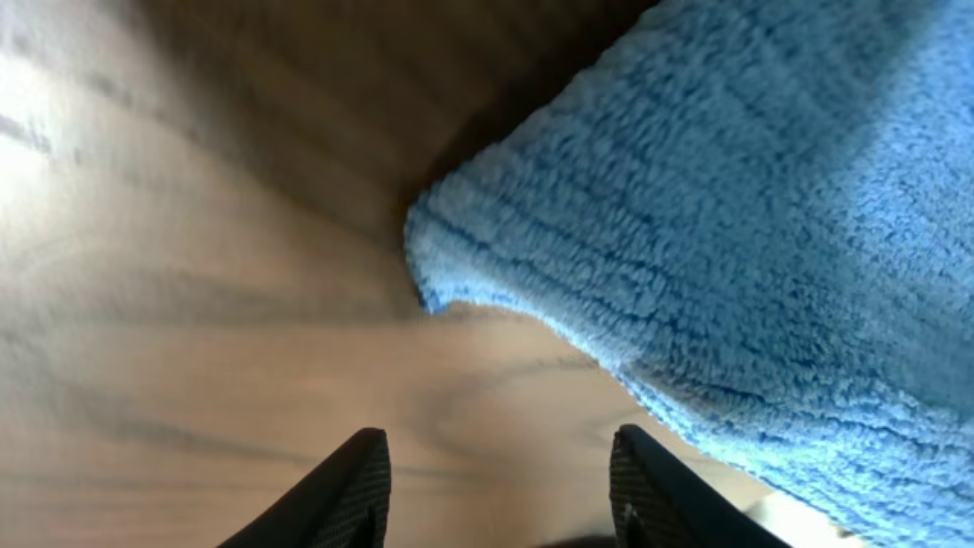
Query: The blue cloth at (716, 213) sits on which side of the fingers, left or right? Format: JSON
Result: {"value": "right"}
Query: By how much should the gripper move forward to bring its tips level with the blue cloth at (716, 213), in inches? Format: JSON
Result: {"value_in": 0.4}
